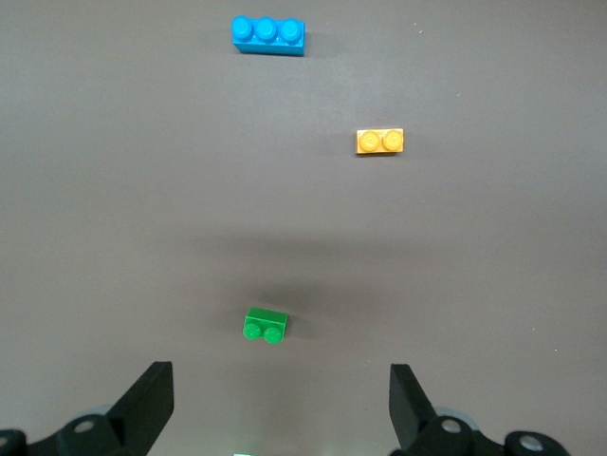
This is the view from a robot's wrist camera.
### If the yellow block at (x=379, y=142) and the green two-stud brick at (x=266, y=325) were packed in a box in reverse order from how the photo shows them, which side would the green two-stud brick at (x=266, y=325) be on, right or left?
Right.

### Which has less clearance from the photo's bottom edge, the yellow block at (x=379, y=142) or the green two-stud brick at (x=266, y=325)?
The green two-stud brick.

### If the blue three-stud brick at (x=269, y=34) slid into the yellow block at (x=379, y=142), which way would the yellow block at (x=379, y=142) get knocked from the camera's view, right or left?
Right.

